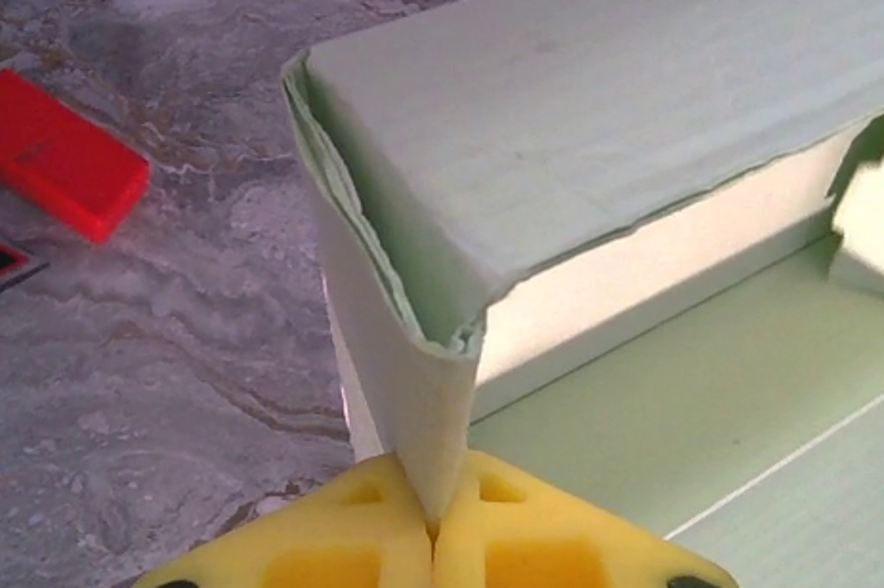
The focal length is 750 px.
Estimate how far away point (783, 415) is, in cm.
15.8
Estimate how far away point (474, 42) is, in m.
0.08
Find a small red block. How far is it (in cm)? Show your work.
Pixel: (50, 153)
Opposite edges: (21, 197), (77, 113)
Size in the image = sqrt((77 - 21)^2 + (197 - 113)^2) = 101 px
Physical size ≈ 3.7 cm
Distance from the camera = focal length * physical size / size in the image = 750 * 3.7 / 101 = 27.5 cm
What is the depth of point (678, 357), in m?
0.16
